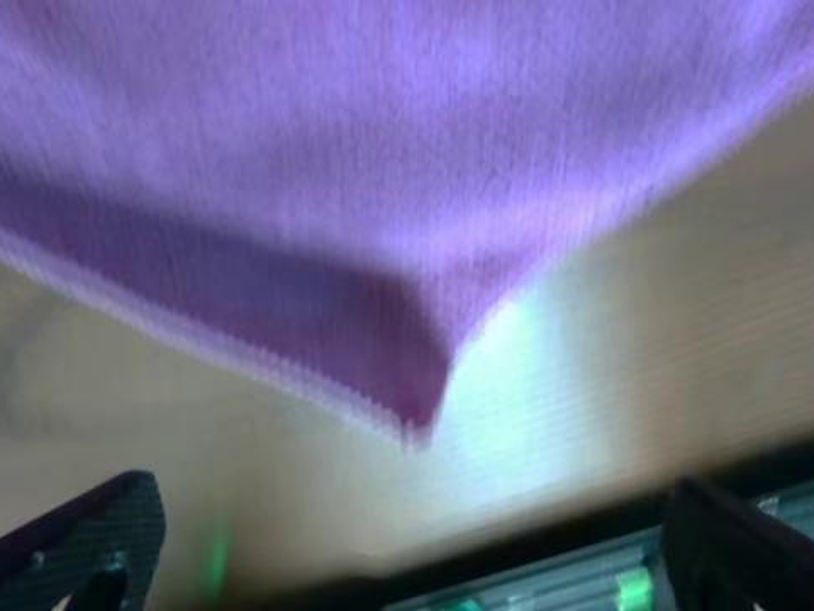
Q: In this picture, how far from the camera is the purple cloth located at 285,172 (inches)?
A: That's 5.8 inches.
Q: Is the purple cloth located at 285,172 positioned to the left or right of the gripper in this frame?
A: Pretty sure it's left.
